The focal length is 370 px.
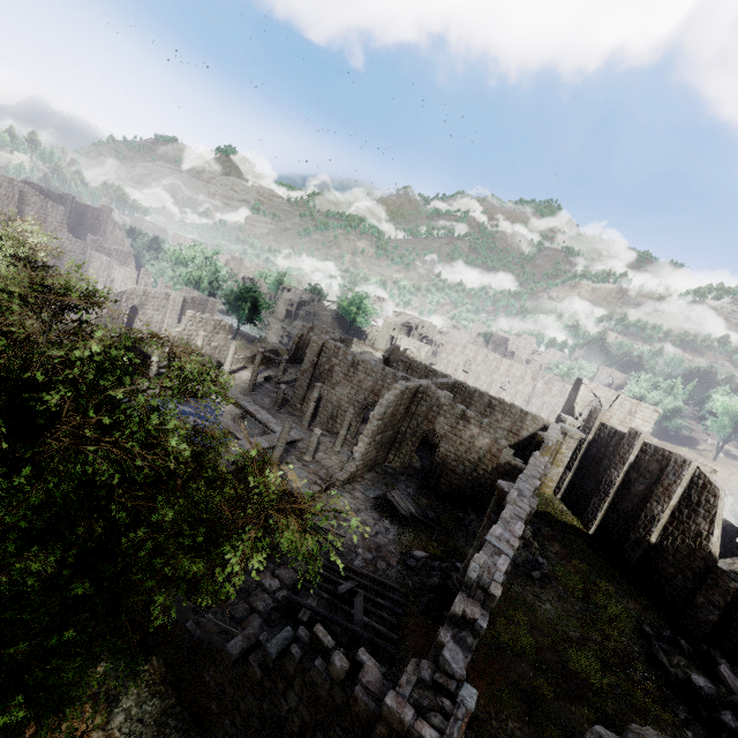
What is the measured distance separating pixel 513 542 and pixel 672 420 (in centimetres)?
7696

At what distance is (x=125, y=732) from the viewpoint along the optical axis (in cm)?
952

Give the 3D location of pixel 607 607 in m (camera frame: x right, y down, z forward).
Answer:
(12.84, 12.84, 19.89)

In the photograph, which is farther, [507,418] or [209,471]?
[507,418]

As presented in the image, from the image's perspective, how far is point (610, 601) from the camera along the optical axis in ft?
65.7

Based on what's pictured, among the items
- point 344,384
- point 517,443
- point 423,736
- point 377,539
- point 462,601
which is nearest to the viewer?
point 423,736

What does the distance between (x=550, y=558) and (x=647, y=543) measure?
6.16 metres

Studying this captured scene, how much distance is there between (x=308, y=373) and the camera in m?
32.8

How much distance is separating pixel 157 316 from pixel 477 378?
56830mm

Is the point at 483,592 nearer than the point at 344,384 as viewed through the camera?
Yes

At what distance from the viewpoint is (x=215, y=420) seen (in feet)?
86.7

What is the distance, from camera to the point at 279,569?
1561 cm

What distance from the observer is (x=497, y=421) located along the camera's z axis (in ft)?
112

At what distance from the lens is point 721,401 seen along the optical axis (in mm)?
60969

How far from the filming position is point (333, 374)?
31859 mm

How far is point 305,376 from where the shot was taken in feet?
108

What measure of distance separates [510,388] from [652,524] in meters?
48.8

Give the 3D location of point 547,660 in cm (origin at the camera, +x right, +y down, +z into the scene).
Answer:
(745, 1217, 1543)

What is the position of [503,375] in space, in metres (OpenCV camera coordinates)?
(26.05, 1.23, 71.56)

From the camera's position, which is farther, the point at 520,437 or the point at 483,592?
the point at 520,437

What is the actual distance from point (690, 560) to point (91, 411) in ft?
94.0

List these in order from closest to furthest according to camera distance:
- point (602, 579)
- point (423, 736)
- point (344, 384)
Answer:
point (423, 736) → point (602, 579) → point (344, 384)

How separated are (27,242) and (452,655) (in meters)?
23.4
